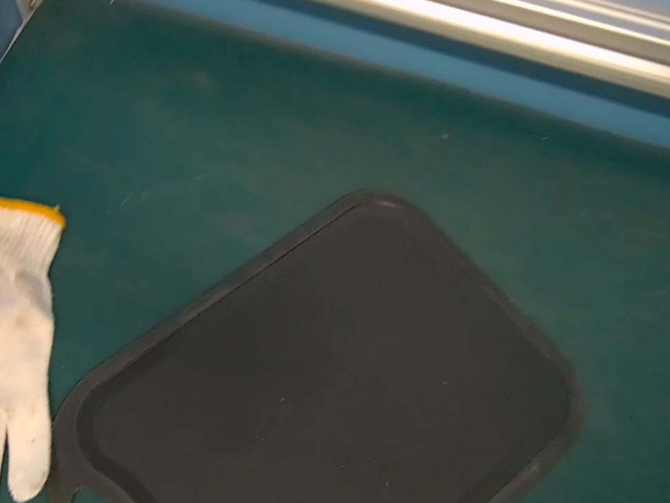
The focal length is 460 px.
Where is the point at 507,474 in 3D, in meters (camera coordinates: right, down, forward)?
(0.096, 0.124, 0.299)

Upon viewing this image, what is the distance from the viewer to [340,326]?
1.029 feet

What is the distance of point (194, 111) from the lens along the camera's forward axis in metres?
0.369

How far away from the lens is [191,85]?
38.1cm

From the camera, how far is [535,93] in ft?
1.461

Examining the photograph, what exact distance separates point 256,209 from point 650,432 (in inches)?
10.92

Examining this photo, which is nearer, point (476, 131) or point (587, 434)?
point (587, 434)

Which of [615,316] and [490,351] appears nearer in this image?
[490,351]

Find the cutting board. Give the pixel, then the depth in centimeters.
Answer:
[323,432], 27.8 centimeters

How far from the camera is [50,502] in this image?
212 mm

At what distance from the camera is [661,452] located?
0.336 metres

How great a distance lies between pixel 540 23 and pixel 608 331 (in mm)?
192

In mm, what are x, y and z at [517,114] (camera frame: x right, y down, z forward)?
(134, -97, 449)

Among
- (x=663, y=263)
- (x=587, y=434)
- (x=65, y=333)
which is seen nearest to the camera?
(x=65, y=333)

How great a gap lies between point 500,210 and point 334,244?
0.128 m

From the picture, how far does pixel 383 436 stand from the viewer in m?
0.287

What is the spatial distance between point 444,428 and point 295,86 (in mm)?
268

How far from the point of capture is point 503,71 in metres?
0.435
